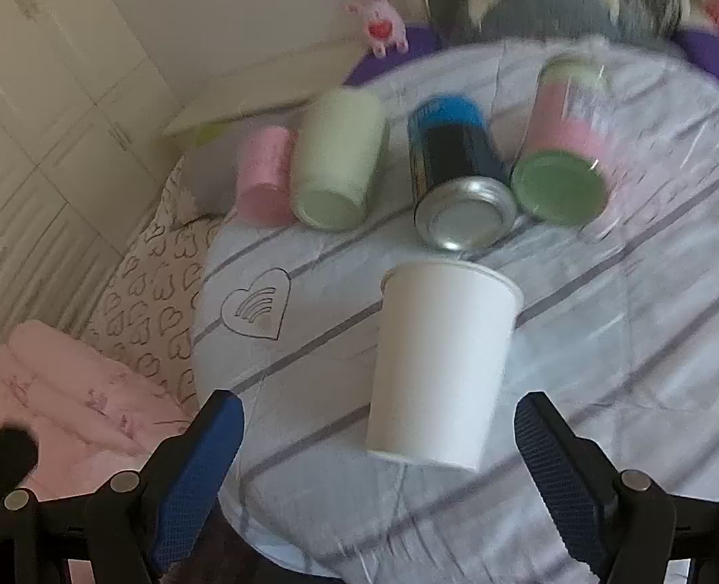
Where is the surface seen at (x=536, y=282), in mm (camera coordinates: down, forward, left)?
(-6, 236, -106)

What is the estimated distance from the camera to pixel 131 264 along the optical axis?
1.307 m

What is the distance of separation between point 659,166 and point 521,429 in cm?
26.2

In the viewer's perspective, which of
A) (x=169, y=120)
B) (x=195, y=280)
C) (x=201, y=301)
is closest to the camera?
(x=201, y=301)

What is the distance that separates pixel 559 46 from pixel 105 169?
6.077 ft

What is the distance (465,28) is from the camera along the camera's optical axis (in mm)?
833

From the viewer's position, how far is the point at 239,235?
375 millimetres

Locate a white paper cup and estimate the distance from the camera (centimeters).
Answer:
(443, 360), 17.2 centimeters

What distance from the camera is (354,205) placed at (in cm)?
29.7

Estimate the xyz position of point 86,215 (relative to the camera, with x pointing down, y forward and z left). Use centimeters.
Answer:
(-33.2, 154.3, 121.2)

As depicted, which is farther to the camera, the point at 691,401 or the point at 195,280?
the point at 195,280

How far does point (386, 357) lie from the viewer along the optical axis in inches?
7.41

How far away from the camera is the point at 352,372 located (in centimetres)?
24.6

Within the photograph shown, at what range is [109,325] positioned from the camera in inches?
45.86

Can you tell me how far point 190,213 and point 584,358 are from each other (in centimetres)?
129.1

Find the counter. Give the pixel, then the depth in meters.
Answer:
(690,313), 0.180 meters

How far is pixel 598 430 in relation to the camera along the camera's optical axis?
0.172 m

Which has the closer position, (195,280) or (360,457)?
(360,457)

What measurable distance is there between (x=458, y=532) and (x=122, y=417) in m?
0.683

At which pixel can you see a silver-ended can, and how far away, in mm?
(456, 184), 231 mm
